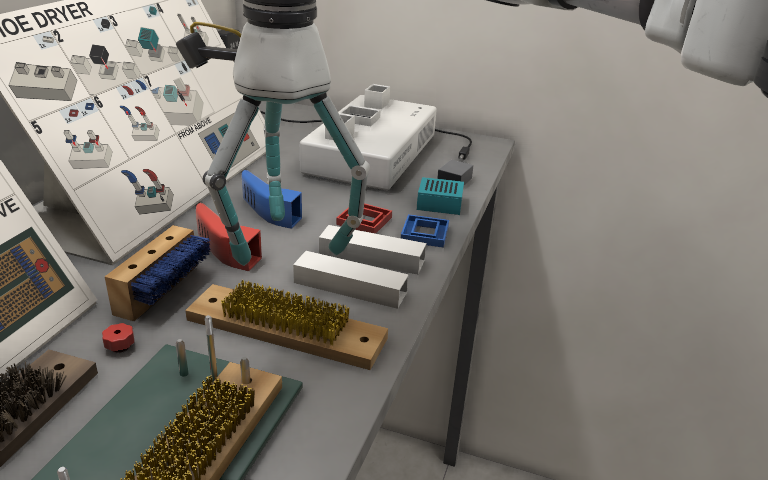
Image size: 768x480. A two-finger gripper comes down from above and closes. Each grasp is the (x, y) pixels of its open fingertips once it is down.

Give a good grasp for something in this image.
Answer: [[411, 197], [468, 204]]

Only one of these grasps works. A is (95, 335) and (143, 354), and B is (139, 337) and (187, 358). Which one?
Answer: A

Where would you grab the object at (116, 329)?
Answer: [[92, 350], [145, 338]]

